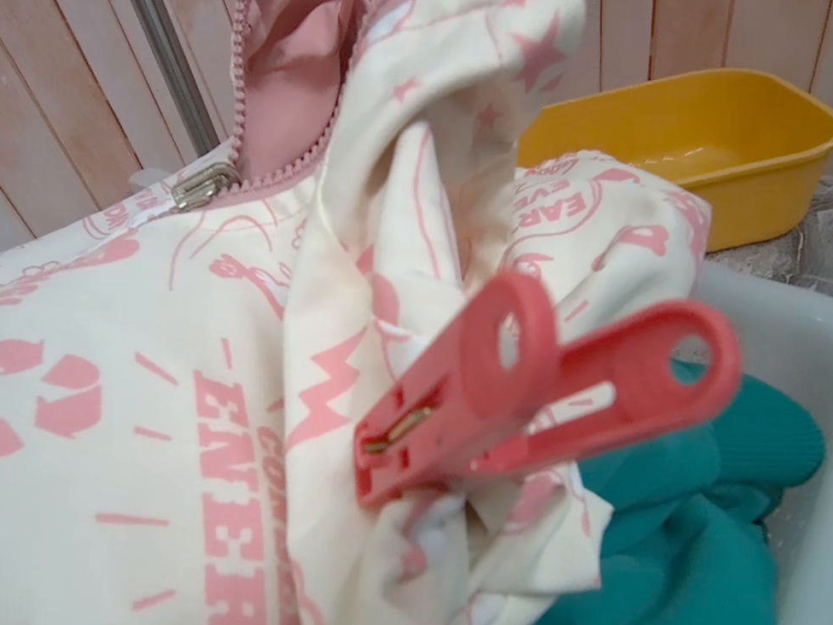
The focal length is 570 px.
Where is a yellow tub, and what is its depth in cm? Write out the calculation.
Position in the image: (732, 133)
Edges: (592, 96), (813, 193)
Size in the image = √((813 − 592)² + (193 − 96)²) = 241 px
True size ≈ 18.3 cm
Distance = focal length × true size / size in the image = 570 × 18.3 / 241 = 43.3 cm
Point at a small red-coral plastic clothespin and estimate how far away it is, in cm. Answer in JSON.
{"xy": [403, 435], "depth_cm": 7.8}
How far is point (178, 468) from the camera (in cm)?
9.4
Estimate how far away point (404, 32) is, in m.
0.111
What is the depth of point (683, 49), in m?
0.531
